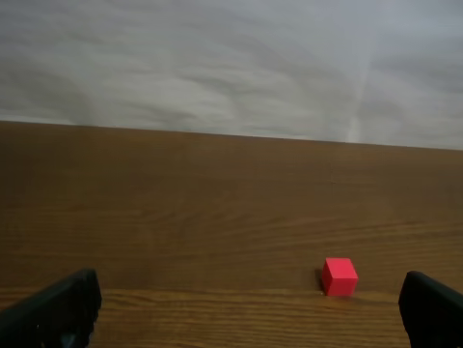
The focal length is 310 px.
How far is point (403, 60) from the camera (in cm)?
58.4
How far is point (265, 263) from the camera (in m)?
0.344
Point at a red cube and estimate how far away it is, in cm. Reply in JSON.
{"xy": [340, 275], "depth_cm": 30.5}
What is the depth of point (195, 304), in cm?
29.2
